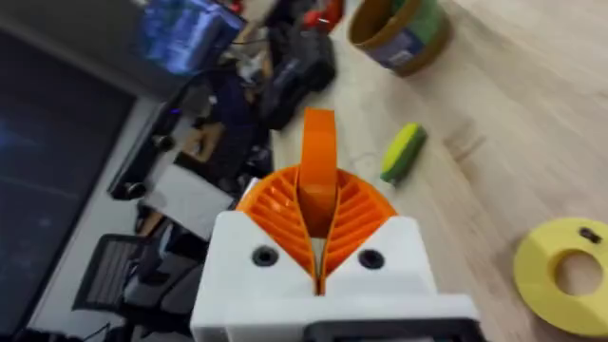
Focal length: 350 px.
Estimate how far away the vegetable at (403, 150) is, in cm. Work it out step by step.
Real span ≈ 9.3 cm
Edges: (388, 181), (417, 123)
Span in the image = √((417 − 388)² + (181 − 123)²) = 65 px
Depth = focal length × real span ÷ span in the image = 350 × 9.3 ÷ 65 = 50.1 cm
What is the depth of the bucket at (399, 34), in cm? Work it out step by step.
Real span ≈ 15.8 cm
Edges: (349, 38), (448, 38)
Span in the image = 448 − 349 = 99 px
Depth = focal length × real span ÷ span in the image = 350 × 15.8 ÷ 99 = 55.9 cm
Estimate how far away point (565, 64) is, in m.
0.386
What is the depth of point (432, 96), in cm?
53.5
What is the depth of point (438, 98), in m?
0.521
